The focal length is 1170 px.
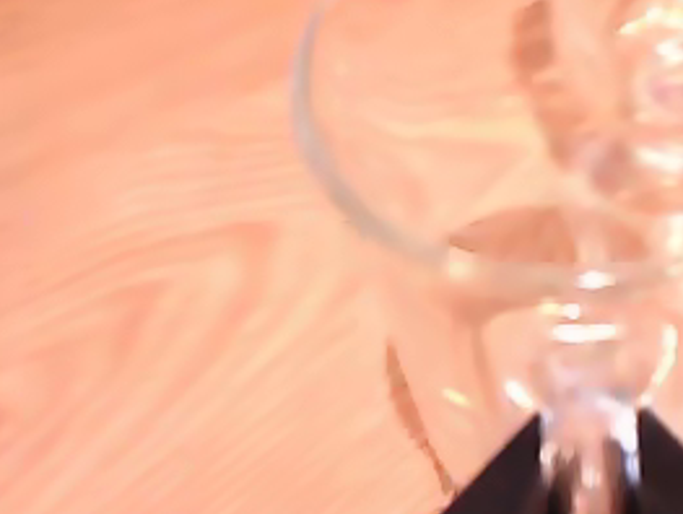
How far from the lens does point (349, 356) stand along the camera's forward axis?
0.793 ft

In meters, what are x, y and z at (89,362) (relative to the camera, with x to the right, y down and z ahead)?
(-0.049, 0.021, 0.252)

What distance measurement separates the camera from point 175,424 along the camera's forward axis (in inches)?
9.41

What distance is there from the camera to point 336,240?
0.26 metres

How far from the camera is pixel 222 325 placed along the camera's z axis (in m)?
0.25

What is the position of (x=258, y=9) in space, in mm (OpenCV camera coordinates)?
(-21, -65, 314)

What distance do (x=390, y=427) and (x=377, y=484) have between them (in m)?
0.01

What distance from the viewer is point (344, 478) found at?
22.5 cm

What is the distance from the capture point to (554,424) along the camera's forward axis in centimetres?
11.8

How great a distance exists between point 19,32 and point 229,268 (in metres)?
0.10

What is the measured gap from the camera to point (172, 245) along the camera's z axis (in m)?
0.27

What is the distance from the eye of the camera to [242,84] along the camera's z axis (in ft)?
0.97

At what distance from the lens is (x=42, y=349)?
0.26m

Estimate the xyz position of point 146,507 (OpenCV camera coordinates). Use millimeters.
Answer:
(-35, 46, 229)
